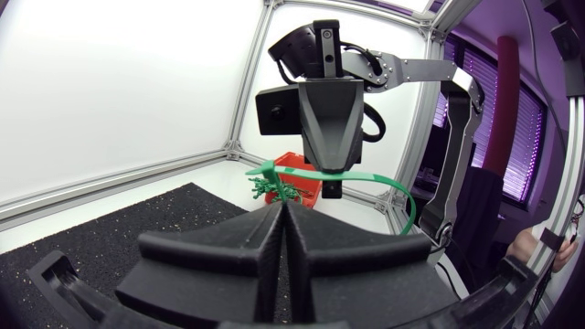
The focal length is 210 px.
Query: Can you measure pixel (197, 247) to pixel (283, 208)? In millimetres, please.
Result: 62 millimetres.
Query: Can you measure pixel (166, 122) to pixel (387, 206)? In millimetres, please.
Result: 799 millimetres.
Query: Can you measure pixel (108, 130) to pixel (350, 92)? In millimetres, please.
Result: 508 millimetres.
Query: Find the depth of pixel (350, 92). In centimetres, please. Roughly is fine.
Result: 14 centimetres.
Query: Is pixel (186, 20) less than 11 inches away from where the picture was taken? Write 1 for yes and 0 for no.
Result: 0
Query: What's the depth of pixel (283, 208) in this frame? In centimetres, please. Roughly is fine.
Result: 10 centimetres.
